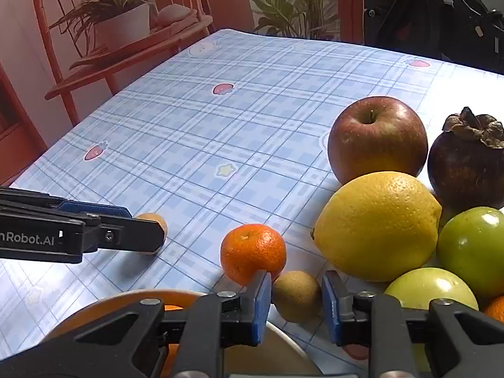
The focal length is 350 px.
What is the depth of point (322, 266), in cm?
19.9
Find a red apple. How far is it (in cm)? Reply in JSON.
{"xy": [378, 134], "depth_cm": 19.1}
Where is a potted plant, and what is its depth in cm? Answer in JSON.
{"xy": [114, 0], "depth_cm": 64.3}
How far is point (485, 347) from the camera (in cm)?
6.1
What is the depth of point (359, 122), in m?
0.206
